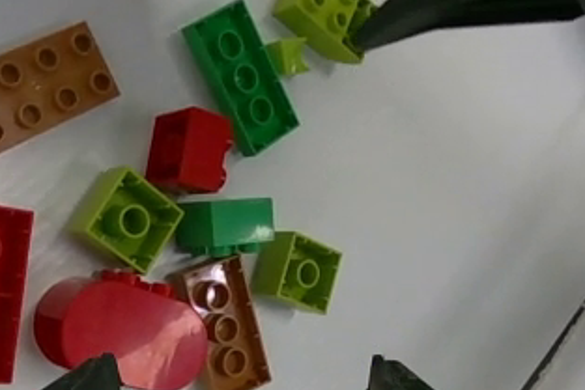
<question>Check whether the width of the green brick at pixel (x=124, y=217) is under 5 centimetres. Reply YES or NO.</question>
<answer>YES.</answer>
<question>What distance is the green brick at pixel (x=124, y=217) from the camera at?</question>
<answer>29.9 centimetres from the camera.</answer>
